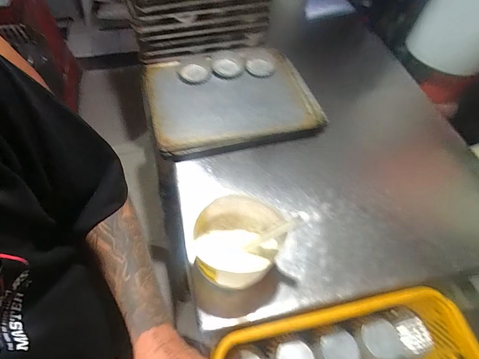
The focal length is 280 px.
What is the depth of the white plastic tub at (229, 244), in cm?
56.2
